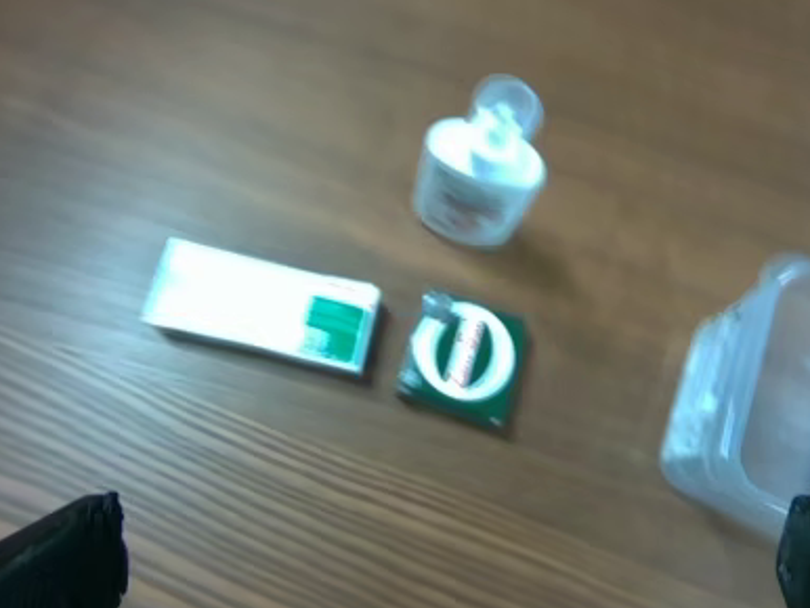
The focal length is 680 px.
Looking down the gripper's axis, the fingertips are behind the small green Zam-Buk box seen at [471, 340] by two hundred sixty-nine millimetres.
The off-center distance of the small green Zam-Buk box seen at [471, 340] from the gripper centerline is nine millimetres to the right.
